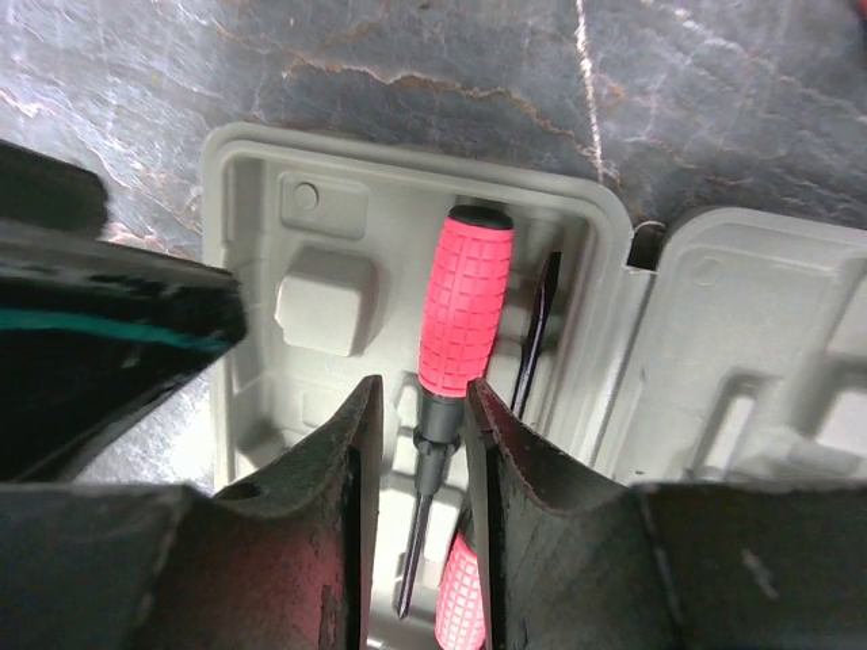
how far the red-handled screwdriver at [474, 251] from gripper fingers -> 0.041 metres
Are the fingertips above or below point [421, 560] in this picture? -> above
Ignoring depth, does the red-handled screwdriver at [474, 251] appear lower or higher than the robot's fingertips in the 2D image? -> higher
